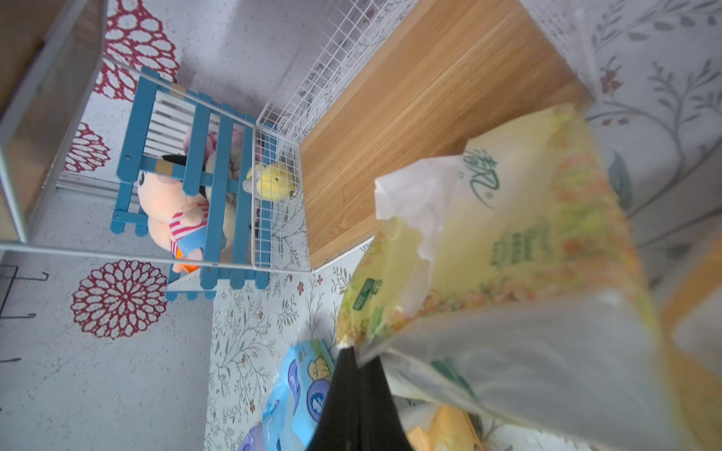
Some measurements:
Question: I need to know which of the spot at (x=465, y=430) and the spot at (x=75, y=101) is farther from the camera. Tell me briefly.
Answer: The spot at (x=75, y=101) is further.

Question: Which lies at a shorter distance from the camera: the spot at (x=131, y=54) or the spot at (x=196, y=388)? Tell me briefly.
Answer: Going with the spot at (x=131, y=54).

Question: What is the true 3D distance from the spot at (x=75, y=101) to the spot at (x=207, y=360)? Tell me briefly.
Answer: I'd say 0.645 m.

